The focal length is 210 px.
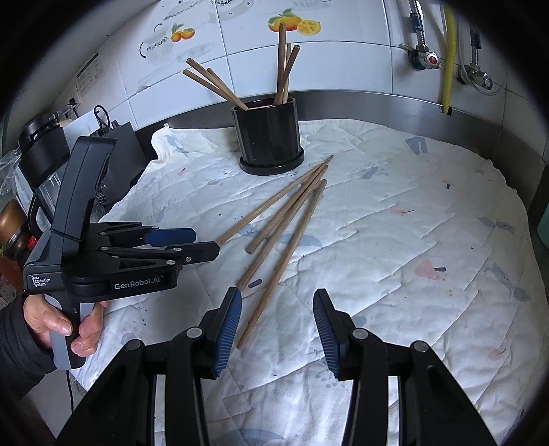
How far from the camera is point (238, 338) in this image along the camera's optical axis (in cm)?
15.1

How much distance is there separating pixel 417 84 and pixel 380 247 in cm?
37.3

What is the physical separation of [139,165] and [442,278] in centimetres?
61.6

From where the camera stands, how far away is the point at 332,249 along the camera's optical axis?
201 millimetres

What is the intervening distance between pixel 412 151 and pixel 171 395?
443mm

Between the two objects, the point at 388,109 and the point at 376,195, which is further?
the point at 388,109

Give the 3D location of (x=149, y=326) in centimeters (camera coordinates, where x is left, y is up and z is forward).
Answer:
(12.3, -8.7, 16.4)

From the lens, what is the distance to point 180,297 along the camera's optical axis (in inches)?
7.29

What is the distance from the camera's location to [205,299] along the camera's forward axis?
7.16 inches

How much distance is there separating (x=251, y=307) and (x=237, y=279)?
0.109 ft

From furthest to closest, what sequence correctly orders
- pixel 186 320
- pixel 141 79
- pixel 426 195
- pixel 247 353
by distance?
pixel 141 79 > pixel 426 195 > pixel 186 320 > pixel 247 353

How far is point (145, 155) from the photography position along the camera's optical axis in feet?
1.539

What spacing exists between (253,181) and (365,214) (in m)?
0.176

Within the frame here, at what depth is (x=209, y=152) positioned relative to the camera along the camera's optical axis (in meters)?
0.446

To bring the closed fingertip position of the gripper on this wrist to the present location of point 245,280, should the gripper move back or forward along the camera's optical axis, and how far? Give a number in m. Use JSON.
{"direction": "forward", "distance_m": 0.058}

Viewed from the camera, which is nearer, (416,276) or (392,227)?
(416,276)

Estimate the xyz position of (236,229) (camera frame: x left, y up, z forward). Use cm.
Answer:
(4.6, 0.9, 24.2)

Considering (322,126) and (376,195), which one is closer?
(376,195)

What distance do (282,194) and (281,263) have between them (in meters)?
0.115

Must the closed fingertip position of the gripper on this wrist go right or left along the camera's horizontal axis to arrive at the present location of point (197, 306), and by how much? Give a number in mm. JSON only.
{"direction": "left", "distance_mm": 73}

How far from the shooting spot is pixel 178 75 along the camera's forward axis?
348 millimetres

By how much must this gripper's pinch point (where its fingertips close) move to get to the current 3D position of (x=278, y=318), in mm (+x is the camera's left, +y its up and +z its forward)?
(-1, -28, 30)

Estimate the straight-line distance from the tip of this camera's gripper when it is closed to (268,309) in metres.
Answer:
0.045

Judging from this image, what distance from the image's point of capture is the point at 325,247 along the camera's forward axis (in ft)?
0.670

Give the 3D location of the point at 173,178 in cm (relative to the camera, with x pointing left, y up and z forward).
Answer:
(20.8, 11.8, 38.3)

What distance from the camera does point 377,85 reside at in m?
0.301

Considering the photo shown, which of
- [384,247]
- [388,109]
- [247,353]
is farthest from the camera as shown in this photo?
[388,109]
